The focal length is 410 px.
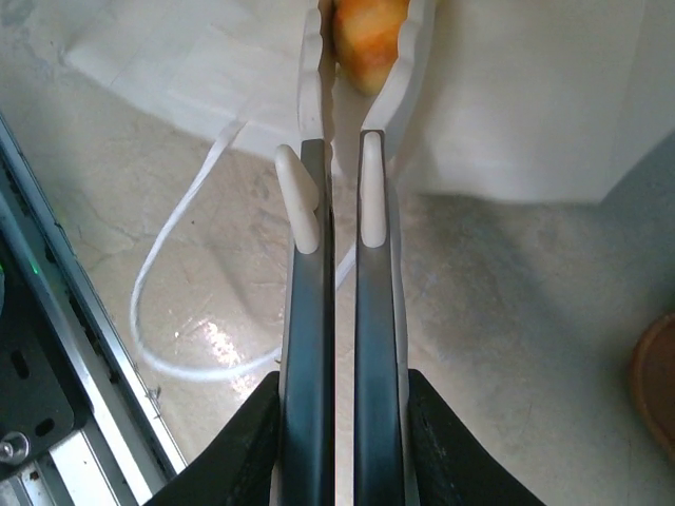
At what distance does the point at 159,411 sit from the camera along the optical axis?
0.688ft

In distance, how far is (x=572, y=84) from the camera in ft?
0.672

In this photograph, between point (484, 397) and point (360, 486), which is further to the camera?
point (484, 397)

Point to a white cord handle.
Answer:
(136, 300)

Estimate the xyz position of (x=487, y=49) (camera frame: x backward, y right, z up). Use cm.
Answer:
(-20.5, 7.5, 10.1)

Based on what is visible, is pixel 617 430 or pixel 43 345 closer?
pixel 617 430

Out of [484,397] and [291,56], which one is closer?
[484,397]

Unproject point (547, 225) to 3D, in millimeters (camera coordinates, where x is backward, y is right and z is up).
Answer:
(-201, 103, 13)

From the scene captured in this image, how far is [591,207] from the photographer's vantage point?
200 millimetres

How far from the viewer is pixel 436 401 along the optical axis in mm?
75

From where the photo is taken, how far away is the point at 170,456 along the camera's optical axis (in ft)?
0.681

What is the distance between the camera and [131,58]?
9.40 inches

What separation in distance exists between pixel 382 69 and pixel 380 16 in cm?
1.7

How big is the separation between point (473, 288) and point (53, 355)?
8.61 inches

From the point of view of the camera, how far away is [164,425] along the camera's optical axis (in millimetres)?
210

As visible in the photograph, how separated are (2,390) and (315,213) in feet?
0.718

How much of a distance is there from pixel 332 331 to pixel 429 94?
0.158 m

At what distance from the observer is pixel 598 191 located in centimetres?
20.0
